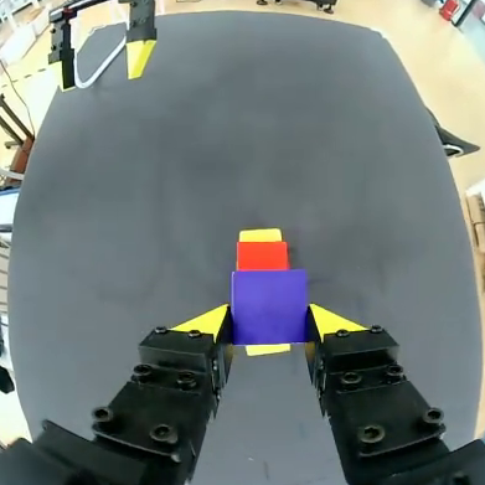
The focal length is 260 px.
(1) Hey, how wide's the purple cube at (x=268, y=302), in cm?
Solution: 3.3 cm
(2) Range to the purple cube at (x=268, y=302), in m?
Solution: 0.107 m
